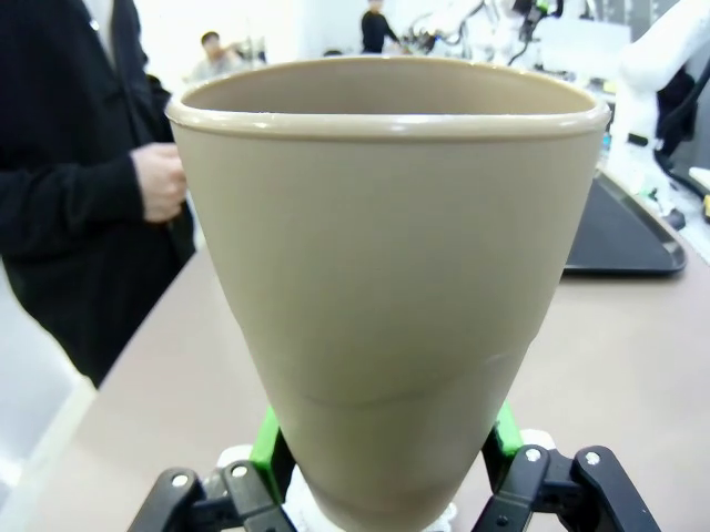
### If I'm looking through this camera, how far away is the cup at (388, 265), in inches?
2.1 inches

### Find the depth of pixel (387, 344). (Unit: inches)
2.5 inches

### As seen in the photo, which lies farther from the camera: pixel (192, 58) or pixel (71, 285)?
Pixel (192, 58)

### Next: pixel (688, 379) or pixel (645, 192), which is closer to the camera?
Pixel (688, 379)

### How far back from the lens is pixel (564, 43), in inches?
76.3 inches

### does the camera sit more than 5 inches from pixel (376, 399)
No

